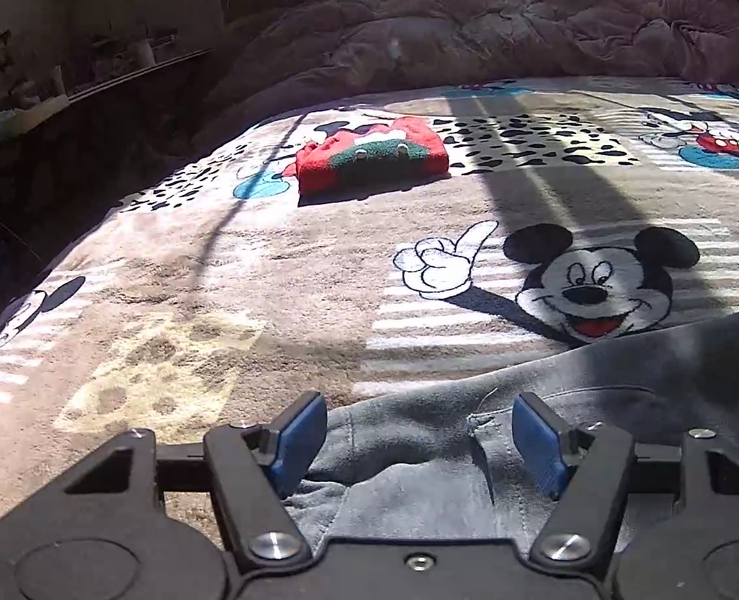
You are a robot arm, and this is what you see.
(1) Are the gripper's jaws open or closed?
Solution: They are open.
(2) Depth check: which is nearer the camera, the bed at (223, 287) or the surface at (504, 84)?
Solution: The bed at (223, 287).
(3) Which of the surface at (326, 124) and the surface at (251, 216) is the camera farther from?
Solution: The surface at (326, 124).
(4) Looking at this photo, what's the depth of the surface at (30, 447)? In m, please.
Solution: 0.273 m.
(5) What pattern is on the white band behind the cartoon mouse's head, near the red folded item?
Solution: Spots
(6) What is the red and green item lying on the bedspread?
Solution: It is a folded piece of red and green fabric.
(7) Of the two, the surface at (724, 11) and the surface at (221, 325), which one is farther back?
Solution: The surface at (724, 11).
